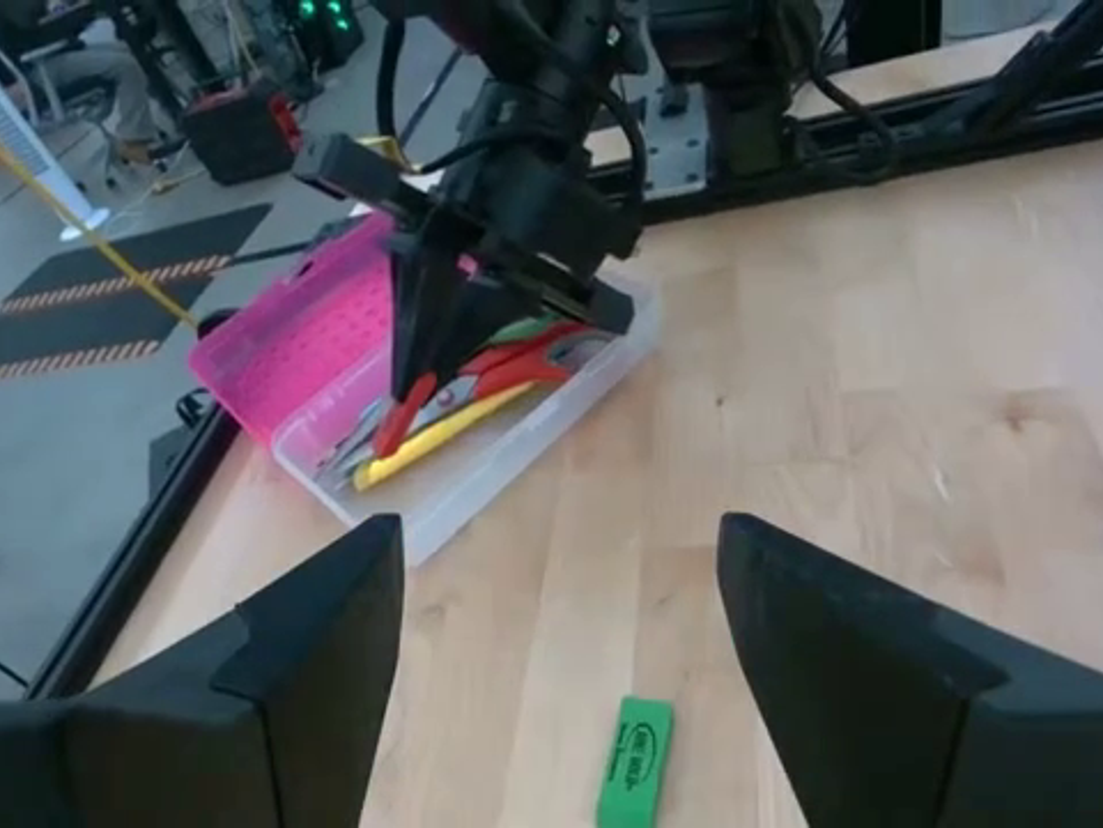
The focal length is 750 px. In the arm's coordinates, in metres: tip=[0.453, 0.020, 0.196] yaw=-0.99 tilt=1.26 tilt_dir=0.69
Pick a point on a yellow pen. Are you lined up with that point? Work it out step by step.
Yellow pen: pixel (442, 431)
Spot straight below the gripper: below the picture
Error right in the picture ≈ -0.103 m
Error up in the picture ≈ 0.262 m
Picture right, in the arm's axes = (cos(yaw), sin(yaw)) = (cos(-0.99), sin(-0.99)) = (0.549, -0.836)
Picture up, in the arm's axes = (-sin(yaw), cos(yaw)) = (0.836, 0.549)
Move = error right × picture right + error up × picture up = -0.103 × (0.549, -0.836) + 0.262 × (0.836, 0.549) = (0.162, 0.230) m
New position = tip + move = (0.453, 0.020) + (0.162, 0.230) = (0.615, 0.250) m
Length of the move = √(0.162² + 0.230²) = 0.281 m
Lined up (within 0.02 m)? 0.281 ≥ 0.02, so no
